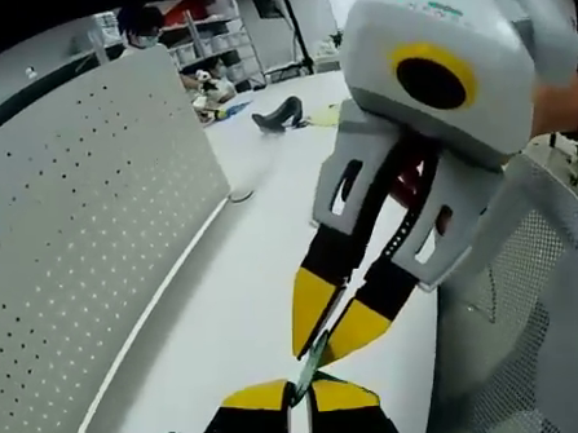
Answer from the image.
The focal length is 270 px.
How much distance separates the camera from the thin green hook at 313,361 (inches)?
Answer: 4.4
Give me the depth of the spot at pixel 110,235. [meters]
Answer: 0.338
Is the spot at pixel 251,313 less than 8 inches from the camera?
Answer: no
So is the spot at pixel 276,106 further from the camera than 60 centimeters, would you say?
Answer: yes
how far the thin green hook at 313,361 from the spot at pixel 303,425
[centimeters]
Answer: 16.0
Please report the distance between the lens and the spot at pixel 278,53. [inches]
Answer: 171.3
